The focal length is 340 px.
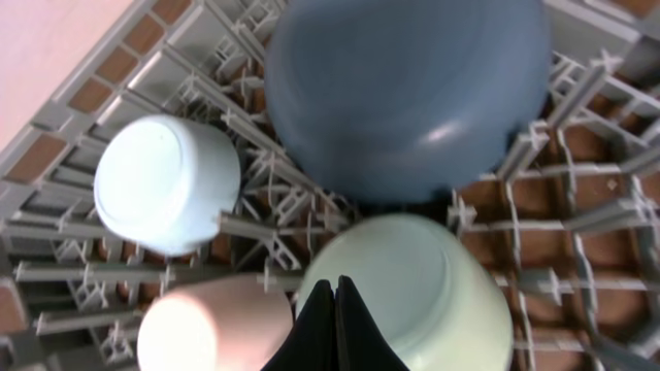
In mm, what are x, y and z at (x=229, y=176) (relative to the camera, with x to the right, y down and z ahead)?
(-78, -6, 266)

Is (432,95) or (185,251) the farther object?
(185,251)

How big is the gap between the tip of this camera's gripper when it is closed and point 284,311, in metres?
0.167

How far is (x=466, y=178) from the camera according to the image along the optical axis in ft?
0.662

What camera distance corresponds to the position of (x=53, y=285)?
340 mm

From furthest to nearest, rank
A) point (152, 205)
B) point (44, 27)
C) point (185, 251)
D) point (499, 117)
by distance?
1. point (44, 27)
2. point (185, 251)
3. point (152, 205)
4. point (499, 117)

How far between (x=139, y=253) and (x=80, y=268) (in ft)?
0.163

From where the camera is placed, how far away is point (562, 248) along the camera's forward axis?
0.227 m

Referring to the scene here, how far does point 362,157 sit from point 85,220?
9.79 inches

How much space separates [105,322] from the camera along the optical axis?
295mm

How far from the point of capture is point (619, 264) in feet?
0.714

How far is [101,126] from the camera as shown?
0.341 meters

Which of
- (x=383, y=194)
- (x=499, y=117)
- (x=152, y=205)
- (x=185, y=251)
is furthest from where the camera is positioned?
(x=185, y=251)

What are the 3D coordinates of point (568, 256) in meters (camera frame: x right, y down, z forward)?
(0.164, 0.049, 0.224)

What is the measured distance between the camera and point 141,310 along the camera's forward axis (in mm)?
323

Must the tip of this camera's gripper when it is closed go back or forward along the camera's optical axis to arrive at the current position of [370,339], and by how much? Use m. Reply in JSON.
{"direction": "back", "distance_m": 0.032}

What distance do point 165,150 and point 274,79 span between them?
0.318 ft

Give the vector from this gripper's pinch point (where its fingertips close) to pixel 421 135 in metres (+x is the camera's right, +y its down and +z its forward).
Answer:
(0.052, -0.062, 0.090)

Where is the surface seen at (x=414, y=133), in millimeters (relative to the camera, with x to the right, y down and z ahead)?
(48, -28, 185)

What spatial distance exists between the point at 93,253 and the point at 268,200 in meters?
0.221

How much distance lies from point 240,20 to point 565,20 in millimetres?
287

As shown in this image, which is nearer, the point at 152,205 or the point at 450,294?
the point at 450,294

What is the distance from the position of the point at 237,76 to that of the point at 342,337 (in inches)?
13.24

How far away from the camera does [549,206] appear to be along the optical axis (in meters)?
0.237

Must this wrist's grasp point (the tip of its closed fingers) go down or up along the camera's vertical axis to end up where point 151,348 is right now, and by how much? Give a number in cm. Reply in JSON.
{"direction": "down", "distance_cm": 6.1}

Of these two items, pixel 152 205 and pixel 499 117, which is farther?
pixel 152 205

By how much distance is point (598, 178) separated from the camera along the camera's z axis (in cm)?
23.1
